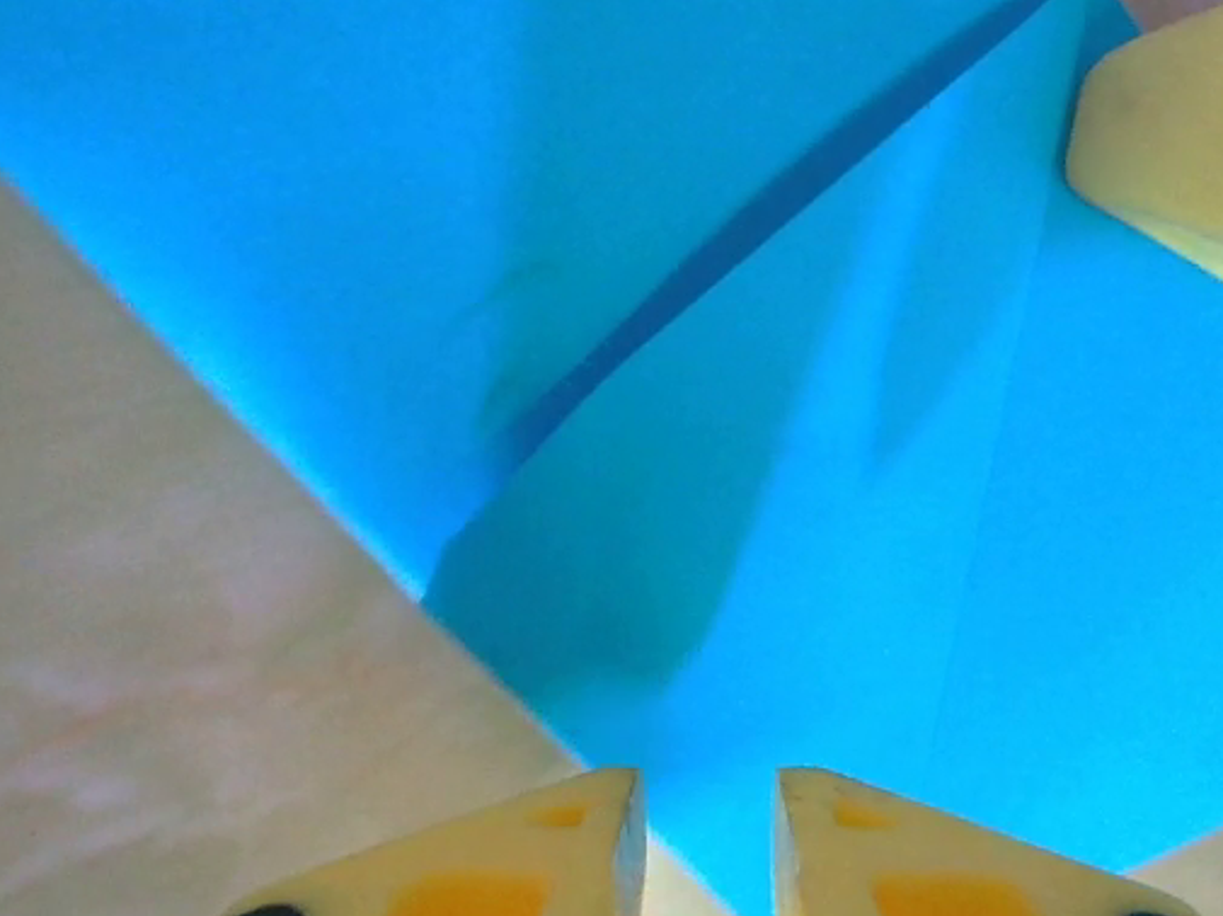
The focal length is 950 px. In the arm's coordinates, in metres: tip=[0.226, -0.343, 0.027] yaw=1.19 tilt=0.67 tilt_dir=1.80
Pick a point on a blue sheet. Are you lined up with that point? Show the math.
Blue sheet: pixel (894, 483)
Where the gripper would land if lowered straight down: (671, 728)
Error right in the picture ≈ 0.024 m
Error up in the picture ≈ 0.026 m
Picture right, in the arm's axes = (cos(yaw), sin(yaw)) = (cos(1.19), sin(1.19)) = (0.372, 0.928)
Picture up, in the arm's axes = (-sin(yaw), cos(yaw)) = (-0.928, 0.372)
Move = error right · picture right + error up · picture up = 0.024 · (0.372, 0.928) + 0.026 · (-0.928, 0.372) = (-0.015, 0.032) m
Goal = tip + move = (0.226, -0.343) + (-0.015, 0.032) = (0.211, -0.311) m
Length of the move = √((-0.015)² + 0.032²) = 0.035 m
Lined up (within 0.02 m)? 0.035 ≥ 0.02, so no
